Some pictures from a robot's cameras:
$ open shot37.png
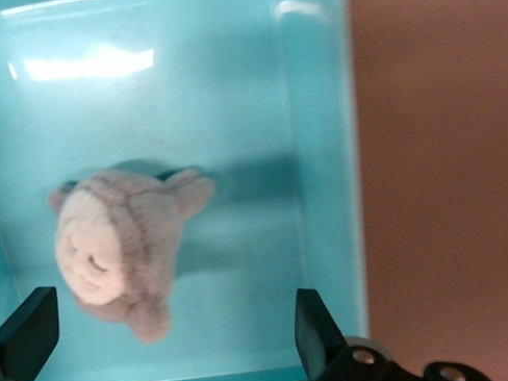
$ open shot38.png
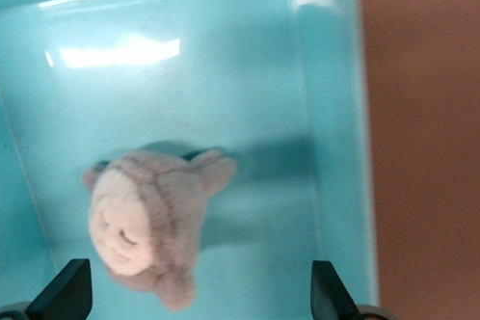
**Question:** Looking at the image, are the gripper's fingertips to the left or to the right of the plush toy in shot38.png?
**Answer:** Right

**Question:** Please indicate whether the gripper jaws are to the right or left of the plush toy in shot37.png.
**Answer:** Right

